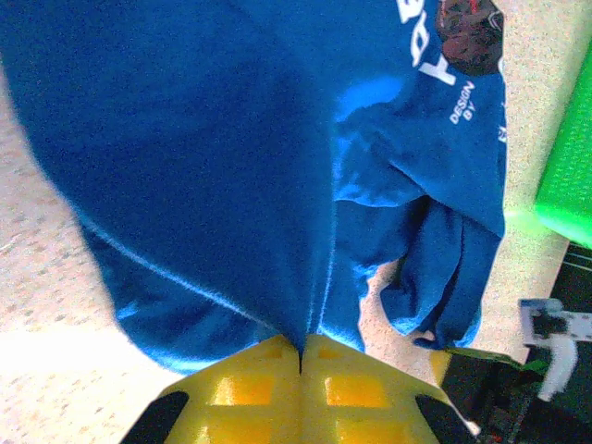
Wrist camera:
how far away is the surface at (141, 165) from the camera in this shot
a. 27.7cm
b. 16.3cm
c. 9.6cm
b
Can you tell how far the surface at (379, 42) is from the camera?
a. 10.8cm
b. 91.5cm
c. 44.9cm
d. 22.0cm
d
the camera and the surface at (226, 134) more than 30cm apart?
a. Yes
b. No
b
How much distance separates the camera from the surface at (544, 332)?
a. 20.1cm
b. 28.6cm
b
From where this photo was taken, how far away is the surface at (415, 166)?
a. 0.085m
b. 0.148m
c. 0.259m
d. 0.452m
c
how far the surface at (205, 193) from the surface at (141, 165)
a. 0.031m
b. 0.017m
a
